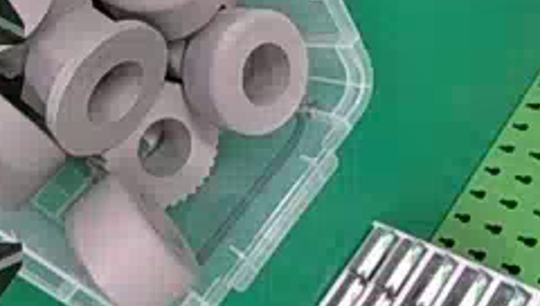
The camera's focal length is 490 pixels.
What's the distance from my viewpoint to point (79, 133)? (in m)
around 0.305 m
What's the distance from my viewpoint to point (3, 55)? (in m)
around 0.292 m
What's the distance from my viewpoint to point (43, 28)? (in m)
around 0.297 m
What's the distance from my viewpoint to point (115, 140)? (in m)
around 0.350 m
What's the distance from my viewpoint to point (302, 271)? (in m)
around 0.633 m
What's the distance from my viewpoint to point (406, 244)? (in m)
around 0.656 m
